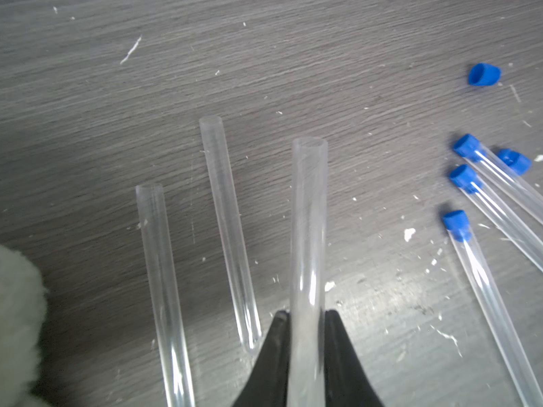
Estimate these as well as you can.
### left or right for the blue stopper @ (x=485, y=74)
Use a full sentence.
To line up with the blue stopper @ (x=485, y=74), the gripper must shift right.

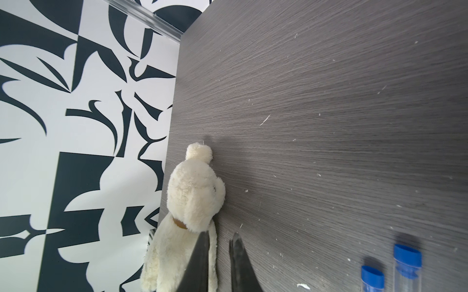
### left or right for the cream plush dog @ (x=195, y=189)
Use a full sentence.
To line up with the cream plush dog @ (x=195, y=189), the gripper must shift left.

